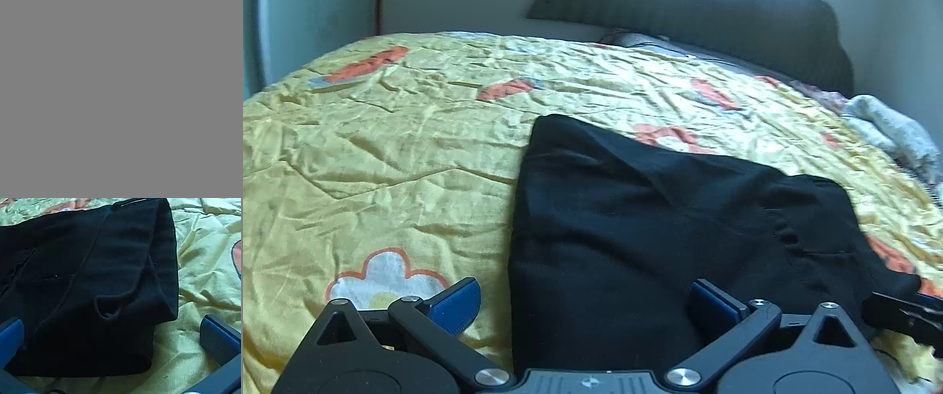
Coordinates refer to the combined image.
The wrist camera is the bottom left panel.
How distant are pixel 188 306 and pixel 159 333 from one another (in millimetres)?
26

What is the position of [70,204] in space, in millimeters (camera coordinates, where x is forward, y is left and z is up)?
(365, 72, 128)

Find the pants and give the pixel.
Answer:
(62, 281)

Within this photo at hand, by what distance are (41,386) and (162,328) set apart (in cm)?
7.5

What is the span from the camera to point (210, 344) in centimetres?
12.6

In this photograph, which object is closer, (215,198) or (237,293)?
(237,293)

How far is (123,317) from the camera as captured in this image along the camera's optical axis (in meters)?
0.12

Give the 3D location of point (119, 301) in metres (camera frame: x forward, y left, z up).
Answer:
(0.124, 0.001, -0.002)

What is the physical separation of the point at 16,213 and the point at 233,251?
351mm

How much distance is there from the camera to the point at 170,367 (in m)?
0.14

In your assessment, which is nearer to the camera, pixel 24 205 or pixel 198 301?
pixel 198 301

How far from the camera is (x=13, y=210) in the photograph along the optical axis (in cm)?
42.9

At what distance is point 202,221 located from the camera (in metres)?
0.23

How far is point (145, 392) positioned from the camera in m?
0.13

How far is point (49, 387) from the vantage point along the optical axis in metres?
0.13

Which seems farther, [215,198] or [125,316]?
[215,198]

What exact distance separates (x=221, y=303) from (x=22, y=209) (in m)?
0.37

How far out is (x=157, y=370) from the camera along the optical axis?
0.436 ft
